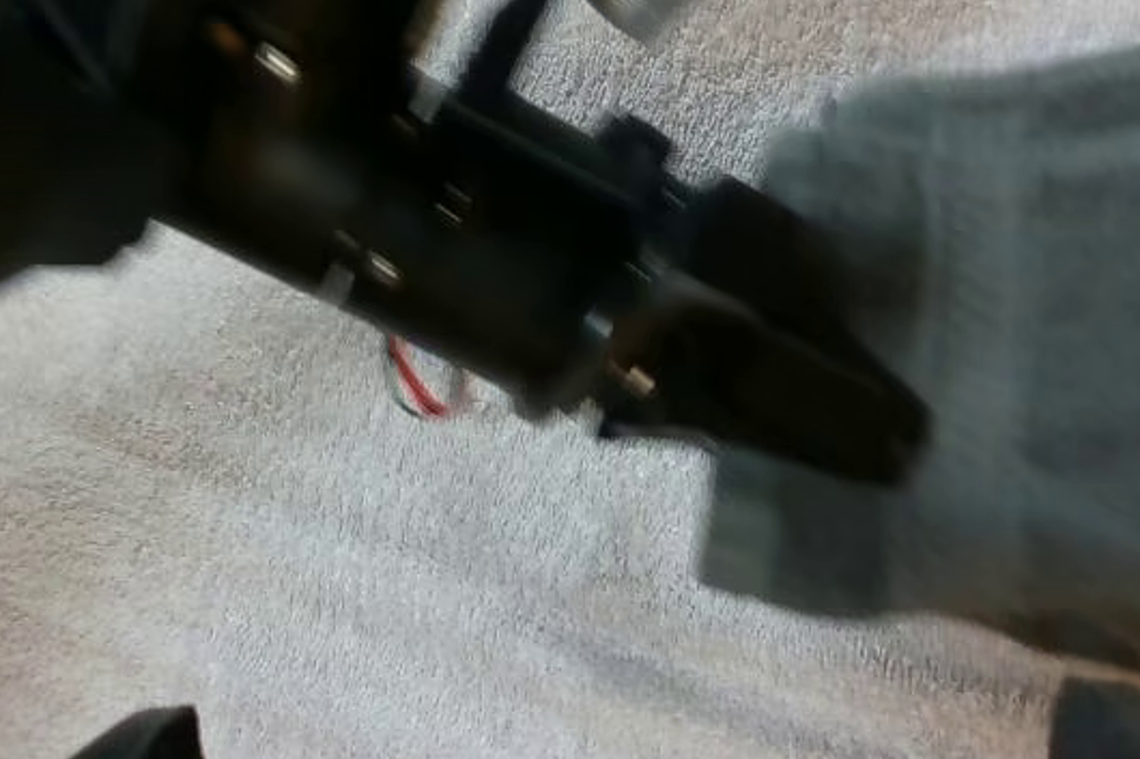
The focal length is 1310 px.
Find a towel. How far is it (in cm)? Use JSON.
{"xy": [1044, 385], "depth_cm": 36.3}
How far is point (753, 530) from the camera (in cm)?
39.7
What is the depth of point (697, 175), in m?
0.43
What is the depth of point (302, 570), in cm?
46.8
